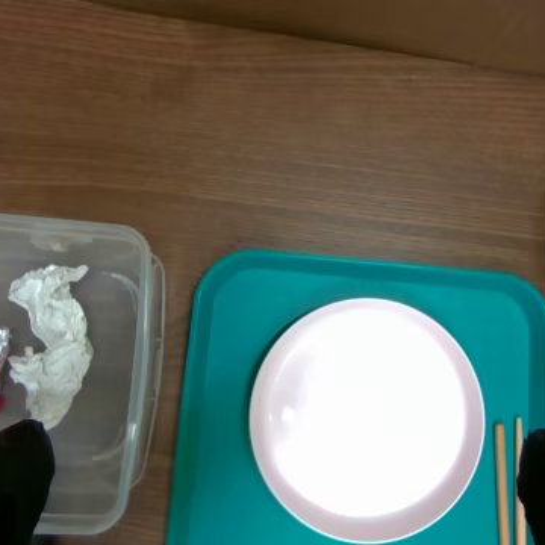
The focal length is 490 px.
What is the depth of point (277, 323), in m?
0.41
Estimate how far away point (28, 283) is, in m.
0.37
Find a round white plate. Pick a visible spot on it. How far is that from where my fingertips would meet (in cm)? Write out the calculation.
Where the fingertips would meet: at (282, 447), depth ≈ 9.5 cm
Round white plate: at (365, 407), depth ≈ 40.0 cm
Ahead = object depth - fingertip depth = 40.0 - 9.5 = 30.5 cm
Right of the fingertips ≈ 6.5 cm
Down from the fingertips ≈ 7.6 cm
Distance = √(ahead² + right² + down²) = √(30.5² + 6.5² + 7.6²) = 32.1 cm
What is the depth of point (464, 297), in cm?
42.5
